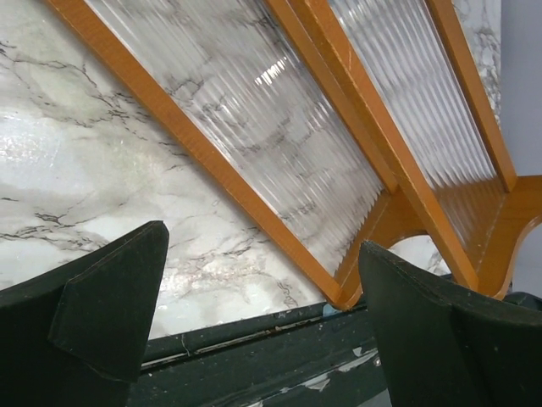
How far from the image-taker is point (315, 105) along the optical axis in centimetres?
38.3

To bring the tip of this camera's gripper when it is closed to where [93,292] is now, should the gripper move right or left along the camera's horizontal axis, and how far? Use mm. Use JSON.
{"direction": "left", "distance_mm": 44}

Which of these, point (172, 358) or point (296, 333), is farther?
point (296, 333)

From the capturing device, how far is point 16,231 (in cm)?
22.0

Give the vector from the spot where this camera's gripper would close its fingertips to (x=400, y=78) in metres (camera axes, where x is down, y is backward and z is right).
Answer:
(-0.104, -0.069, 0.091)

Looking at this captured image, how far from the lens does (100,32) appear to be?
228mm

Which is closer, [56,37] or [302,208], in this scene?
[56,37]

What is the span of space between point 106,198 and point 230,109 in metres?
0.14

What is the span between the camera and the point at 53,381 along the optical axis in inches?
2.94

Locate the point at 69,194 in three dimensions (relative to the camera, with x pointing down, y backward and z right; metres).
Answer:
(-0.009, -0.238, -0.147)

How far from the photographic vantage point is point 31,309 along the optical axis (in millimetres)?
70

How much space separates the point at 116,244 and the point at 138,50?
0.21 meters

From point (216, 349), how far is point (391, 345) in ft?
0.81

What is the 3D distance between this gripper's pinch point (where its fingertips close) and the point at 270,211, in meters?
0.17

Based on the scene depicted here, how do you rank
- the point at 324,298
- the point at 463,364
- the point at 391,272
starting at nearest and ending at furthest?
the point at 463,364, the point at 391,272, the point at 324,298

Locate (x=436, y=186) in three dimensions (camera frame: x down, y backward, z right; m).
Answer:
(-0.016, -0.248, 0.123)

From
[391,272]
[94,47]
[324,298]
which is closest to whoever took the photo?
[391,272]

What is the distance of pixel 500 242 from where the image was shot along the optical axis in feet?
0.99

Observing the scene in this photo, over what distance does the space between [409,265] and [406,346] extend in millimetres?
25

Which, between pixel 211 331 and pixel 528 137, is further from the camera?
pixel 528 137

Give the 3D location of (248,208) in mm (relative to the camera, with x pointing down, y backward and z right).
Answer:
(1, -302, -22)

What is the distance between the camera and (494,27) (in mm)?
703

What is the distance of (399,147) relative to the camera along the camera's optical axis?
210 millimetres

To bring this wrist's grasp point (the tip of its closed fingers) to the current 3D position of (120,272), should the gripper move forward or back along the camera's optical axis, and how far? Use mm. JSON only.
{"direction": "back", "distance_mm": 42}

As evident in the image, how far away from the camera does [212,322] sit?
30.6 cm

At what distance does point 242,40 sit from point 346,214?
23.1 cm

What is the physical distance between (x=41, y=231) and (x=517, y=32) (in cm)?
94.4
